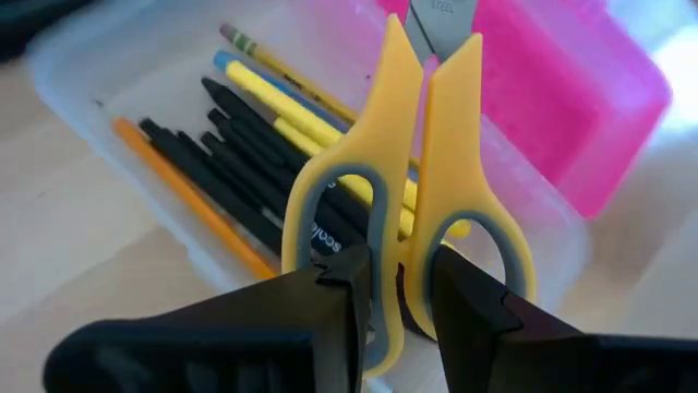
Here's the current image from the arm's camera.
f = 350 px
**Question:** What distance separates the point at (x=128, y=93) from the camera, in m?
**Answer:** 0.160 m

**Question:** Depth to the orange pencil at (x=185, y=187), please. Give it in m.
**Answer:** 0.152 m

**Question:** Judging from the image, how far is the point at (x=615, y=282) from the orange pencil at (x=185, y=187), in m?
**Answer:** 0.245 m

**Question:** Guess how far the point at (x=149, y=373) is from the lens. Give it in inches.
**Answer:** 1.4 in

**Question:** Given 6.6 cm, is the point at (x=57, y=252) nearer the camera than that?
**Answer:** Nope

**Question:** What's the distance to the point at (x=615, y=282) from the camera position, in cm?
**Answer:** 21.1 cm

